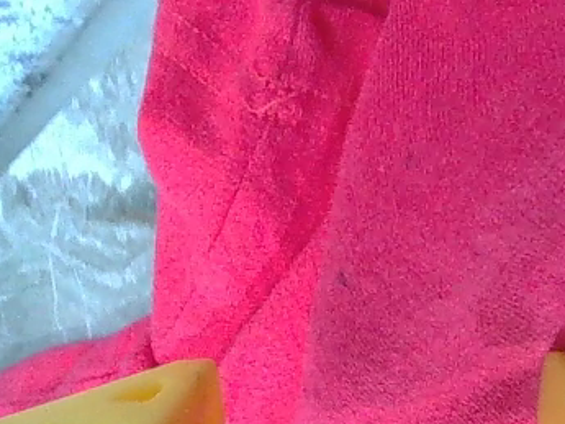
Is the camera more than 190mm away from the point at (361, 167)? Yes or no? no
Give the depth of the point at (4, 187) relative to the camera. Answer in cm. 28.4cm
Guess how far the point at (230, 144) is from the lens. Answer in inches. 5.1in
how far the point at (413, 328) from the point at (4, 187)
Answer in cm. 23.1cm
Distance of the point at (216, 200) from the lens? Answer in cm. 13.1cm
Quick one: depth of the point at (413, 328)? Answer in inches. 3.8in
